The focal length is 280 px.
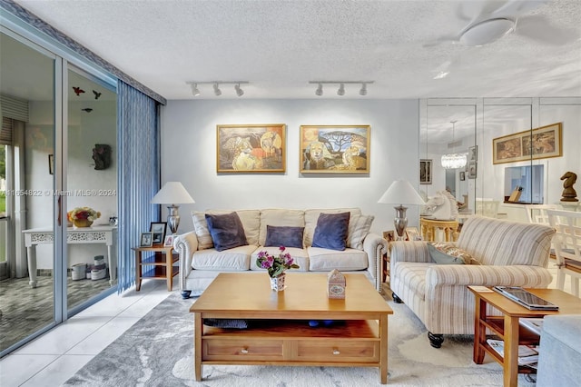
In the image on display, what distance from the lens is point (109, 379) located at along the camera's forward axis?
5.78ft

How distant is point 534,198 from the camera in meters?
4.14

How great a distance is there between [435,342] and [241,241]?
2232 millimetres

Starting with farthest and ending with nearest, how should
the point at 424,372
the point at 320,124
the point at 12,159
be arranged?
the point at 320,124
the point at 12,159
the point at 424,372

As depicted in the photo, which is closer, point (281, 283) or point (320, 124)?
point (281, 283)

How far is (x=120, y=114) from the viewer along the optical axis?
3219mm

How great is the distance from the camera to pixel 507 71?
3080 mm

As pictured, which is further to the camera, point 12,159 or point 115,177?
point 115,177

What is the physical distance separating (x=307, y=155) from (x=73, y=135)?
2.70 m

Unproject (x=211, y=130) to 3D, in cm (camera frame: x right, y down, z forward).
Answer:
(-115, -92, 410)

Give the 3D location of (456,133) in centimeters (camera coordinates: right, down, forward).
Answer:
(244, -89, 413)

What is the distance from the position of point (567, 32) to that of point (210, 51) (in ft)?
9.99

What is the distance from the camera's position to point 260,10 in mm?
2012

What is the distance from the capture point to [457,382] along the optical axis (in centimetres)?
175

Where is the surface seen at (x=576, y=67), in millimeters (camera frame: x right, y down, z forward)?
(3075, -1350, 3014)

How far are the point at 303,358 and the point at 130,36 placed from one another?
9.26 feet

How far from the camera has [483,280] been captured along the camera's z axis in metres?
2.01

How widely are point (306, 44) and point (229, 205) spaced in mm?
2457

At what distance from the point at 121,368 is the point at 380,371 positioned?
5.55ft

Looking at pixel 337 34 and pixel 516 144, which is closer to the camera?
pixel 337 34

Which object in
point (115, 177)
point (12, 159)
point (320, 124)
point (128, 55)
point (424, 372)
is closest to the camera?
point (424, 372)

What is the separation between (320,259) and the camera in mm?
3098

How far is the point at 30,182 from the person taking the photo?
7.56 feet
